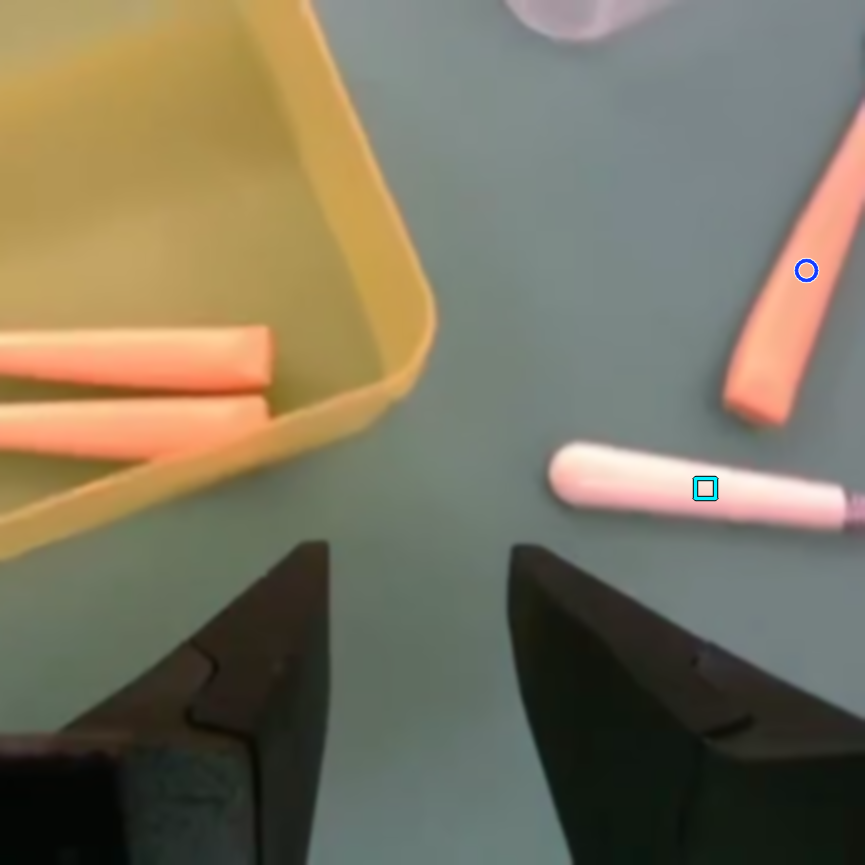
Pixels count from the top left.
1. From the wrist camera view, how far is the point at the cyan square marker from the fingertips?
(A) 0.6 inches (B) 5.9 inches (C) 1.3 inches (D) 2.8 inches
B
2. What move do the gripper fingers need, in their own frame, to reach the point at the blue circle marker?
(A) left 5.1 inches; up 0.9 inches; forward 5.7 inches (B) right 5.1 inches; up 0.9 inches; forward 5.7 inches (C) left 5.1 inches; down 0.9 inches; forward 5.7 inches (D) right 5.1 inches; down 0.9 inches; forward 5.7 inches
B
